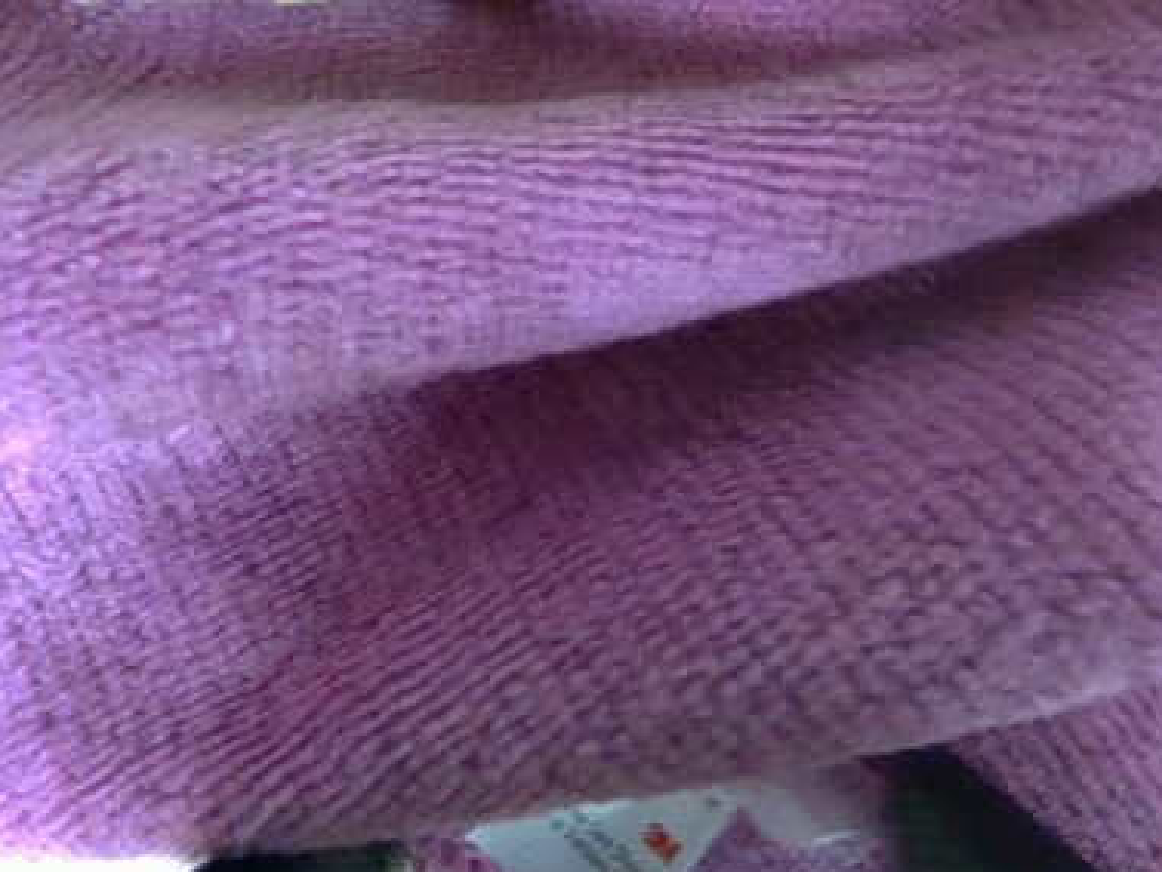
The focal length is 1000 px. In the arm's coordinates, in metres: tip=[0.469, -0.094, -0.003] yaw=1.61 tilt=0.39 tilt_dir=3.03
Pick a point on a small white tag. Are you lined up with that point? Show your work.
Small white tag: pixel (599, 858)
Spot straight below the gripper: (624, 797)
Gap right in the image ~ -0.002 m
Gap up in the image ~ -0.006 m
Image right, in the arm's axes = (cos(yaw), sin(yaw)) = (cos(1.61), sin(1.61)) = (-0.039, 0.999)
Image up, in the arm's axes = (-sin(yaw), cos(yaw)) = (-0.999, -0.039)
Move = gap right * image right + gap up * image up = -0.002 * (-0.039, 0.999) + (-0.006) * (-0.999, -0.039) = (0.006, -0.002) m
Target = tip + move = (0.469, -0.094) + (0.006, -0.002) = (0.475, -0.096) m
Distance to move = sqrt(0.006**2 + (-0.002)**2) = 0.006 m
Lined up (within 0.02 m)? 0.006 < 0.02, so yes
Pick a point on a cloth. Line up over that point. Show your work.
Cloth: pixel (867, 328)
Spot straight below the gripper: (624, 797)
Gap right in the image ~ 0.018 m
Gap up in the image ~ 0.045 m
Image right, in the arm's axes = (cos(yaw), sin(yaw)) = (cos(1.61), sin(1.61)) = (-0.039, 0.999)
Image up, in the arm's axes = (-sin(yaw), cos(yaw)) = (-0.999, -0.039)
Move = gap right * image right + gap up * image up = 0.018 * (-0.039, 0.999) + 0.045 * (-0.999, -0.039) = (-0.046, 0.016) m
Target = tip + move = (0.469, -0.094) + (-0.046, 0.016) = (0.423, -0.078) m
Distance to move = sqrt((-0.046)**2 + 0.016**2) = 0.049 m
Lined up already (within 0.02 m)? 0.049 >= 0.02, so no
